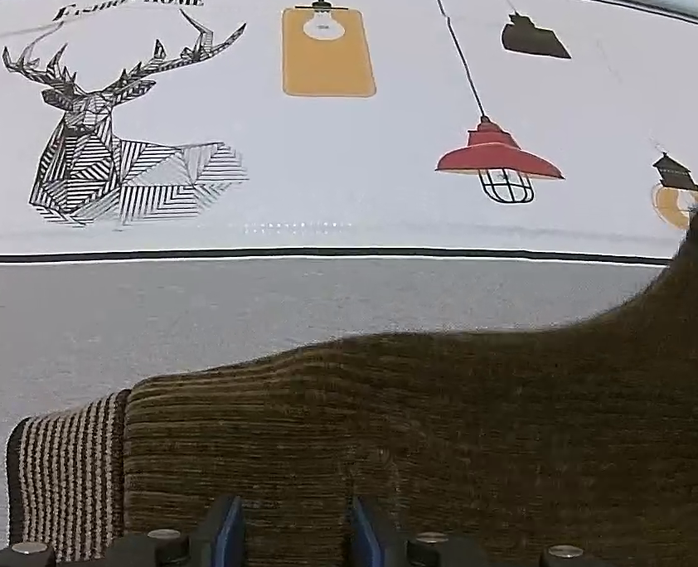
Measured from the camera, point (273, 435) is 18.5 centimetres away.
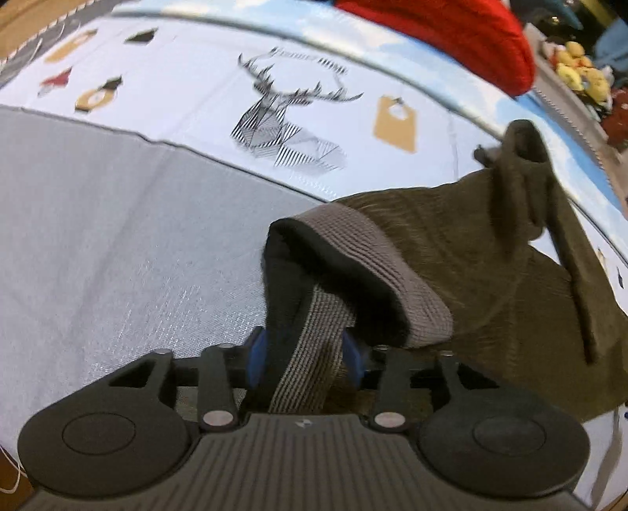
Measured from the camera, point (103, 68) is 28.5 centimetres away.
